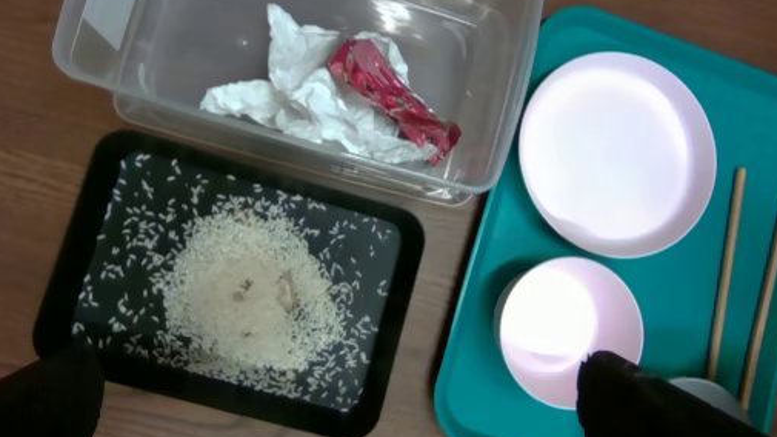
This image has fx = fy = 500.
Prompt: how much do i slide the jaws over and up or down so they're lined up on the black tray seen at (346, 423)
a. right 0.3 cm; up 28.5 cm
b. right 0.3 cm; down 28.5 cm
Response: b. right 0.3 cm; down 28.5 cm

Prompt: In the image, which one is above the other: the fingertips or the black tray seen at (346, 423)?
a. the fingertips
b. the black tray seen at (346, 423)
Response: a. the fingertips

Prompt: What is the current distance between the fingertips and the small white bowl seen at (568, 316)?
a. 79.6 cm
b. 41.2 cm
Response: b. 41.2 cm

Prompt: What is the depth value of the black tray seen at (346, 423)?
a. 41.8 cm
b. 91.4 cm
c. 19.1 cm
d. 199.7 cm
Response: a. 41.8 cm

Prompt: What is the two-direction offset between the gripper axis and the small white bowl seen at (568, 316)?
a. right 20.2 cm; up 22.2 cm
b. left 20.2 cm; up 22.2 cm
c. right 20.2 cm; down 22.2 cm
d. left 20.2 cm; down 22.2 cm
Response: c. right 20.2 cm; down 22.2 cm

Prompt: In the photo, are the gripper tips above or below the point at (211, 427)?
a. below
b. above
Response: b. above

